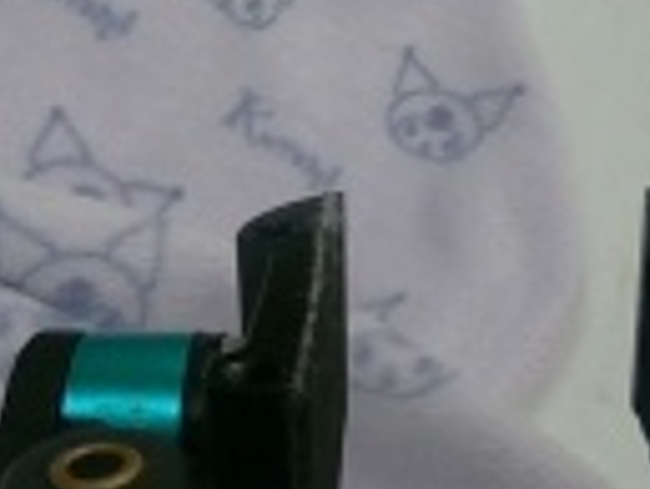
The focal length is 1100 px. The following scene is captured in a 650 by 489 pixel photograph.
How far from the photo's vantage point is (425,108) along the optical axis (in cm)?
24.3

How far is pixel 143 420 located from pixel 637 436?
153 mm

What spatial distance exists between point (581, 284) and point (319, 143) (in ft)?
0.20

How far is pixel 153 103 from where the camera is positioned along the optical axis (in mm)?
222

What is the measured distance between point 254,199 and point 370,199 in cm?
2.6

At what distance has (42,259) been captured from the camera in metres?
0.19

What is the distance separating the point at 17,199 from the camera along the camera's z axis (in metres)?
0.19

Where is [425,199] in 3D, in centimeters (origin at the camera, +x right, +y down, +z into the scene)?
(2.2, -1.0, 23.2)

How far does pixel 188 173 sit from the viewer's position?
0.710 feet

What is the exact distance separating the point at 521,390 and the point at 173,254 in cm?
7.1

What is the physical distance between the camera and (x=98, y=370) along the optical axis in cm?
7.9

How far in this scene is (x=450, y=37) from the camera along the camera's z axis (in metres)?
0.25

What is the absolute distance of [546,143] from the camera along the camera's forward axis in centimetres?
23.9

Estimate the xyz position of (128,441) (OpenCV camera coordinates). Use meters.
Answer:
(-0.013, 0.013, 0.071)

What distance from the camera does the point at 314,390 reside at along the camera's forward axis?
3.06 inches

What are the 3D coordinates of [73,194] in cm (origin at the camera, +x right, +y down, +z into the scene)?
(-4.5, -0.9, 19.8)
